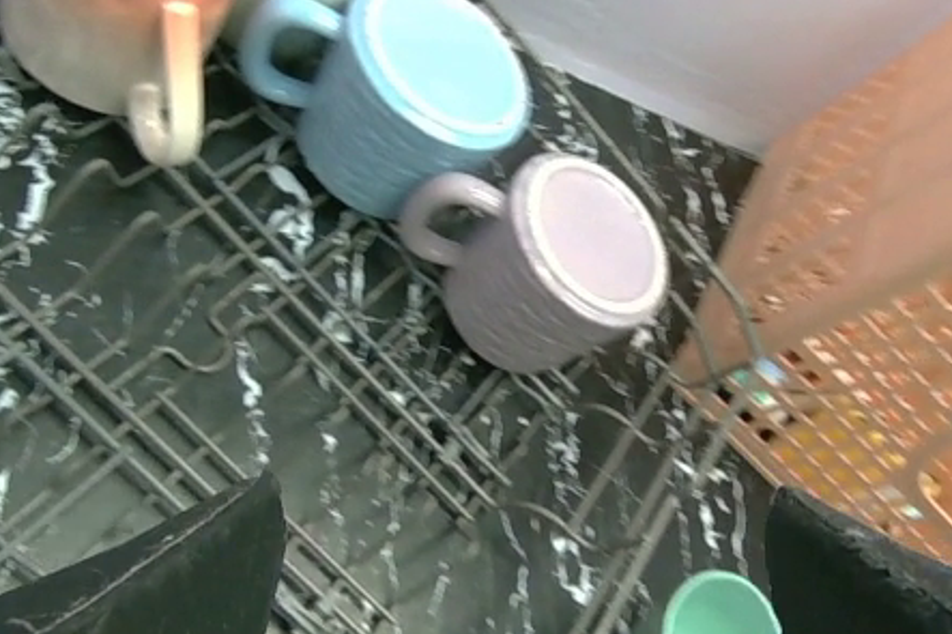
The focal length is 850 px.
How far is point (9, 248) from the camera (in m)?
0.351
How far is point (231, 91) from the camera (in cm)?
44.7
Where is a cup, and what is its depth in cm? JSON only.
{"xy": [561, 269], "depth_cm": 41.3}
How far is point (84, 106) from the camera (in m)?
0.395
